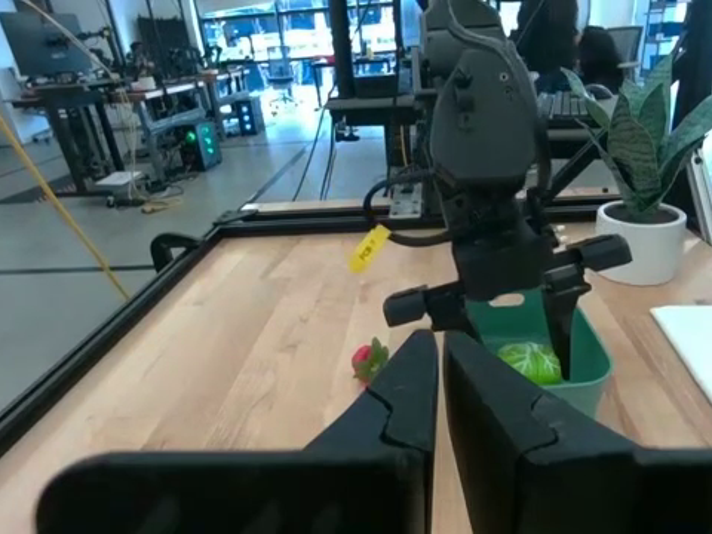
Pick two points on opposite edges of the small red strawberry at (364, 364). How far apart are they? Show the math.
Actual size ≈ 3.5 cm
Edge pixels: (355, 376), (381, 346)
Apparent size = √((381 − 355)² + (376 − 346)²) = 40 px
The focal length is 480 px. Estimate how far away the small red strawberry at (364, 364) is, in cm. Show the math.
Depth = focal length × actual size / apparent size = 480 × 3.5 / 40 = 42.0 cm
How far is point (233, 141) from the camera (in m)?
5.355
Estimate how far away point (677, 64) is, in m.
0.642
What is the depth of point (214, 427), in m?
0.398
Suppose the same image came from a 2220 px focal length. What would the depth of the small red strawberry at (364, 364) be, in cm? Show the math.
Depth = focal length × actual size / apparent size = 2220 × 3.5 / 40 = 194.2 cm
